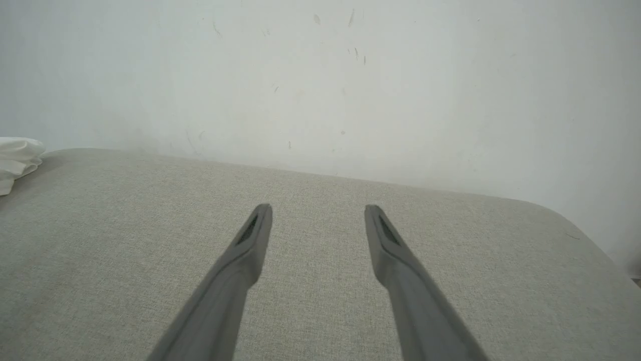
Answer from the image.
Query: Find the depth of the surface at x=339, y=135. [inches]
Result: 22.8 inches
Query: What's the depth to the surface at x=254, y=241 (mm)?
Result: 89 millimeters
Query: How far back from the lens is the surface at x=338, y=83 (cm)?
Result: 51.6 centimeters
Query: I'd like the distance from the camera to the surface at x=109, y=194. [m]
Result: 0.360 meters
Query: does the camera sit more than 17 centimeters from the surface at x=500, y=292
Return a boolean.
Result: true
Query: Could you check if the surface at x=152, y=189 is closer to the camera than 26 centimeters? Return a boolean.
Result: false
